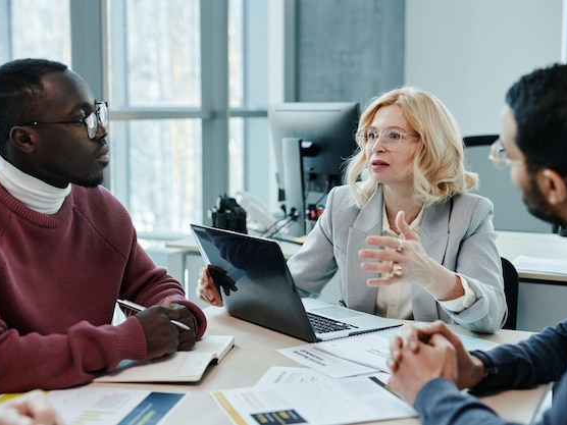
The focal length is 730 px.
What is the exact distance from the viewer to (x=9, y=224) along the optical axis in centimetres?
147

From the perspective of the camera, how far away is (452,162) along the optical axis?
2.03m

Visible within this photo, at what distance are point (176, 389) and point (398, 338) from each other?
16.4 inches

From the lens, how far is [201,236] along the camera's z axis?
180 centimetres

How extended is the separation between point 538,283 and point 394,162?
794mm

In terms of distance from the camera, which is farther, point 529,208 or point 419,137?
point 419,137

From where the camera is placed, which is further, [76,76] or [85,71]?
[85,71]

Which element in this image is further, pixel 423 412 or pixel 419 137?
pixel 419 137

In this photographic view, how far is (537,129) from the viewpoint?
41.0 inches

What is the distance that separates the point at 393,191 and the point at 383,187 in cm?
3

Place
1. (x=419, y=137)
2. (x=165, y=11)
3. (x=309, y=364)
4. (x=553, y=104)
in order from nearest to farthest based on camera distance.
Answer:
(x=553, y=104), (x=309, y=364), (x=419, y=137), (x=165, y=11)

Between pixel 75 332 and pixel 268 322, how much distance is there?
1.73 ft

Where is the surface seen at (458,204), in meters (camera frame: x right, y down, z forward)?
(0.47, -0.02, 1.97)

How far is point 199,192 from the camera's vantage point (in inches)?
168

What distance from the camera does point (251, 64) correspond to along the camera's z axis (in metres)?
4.78

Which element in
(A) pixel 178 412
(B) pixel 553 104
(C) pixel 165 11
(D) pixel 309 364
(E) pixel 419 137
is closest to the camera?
(B) pixel 553 104

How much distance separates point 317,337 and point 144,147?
2672 millimetres

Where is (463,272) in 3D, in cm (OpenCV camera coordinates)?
(46, 15, 186)

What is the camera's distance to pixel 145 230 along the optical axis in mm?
4166

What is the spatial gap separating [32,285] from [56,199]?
0.19 meters

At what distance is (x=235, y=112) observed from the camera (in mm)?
4297

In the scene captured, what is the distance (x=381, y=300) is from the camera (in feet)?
6.55

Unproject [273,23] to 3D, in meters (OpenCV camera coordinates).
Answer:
(-0.06, -1.23, 4.79)
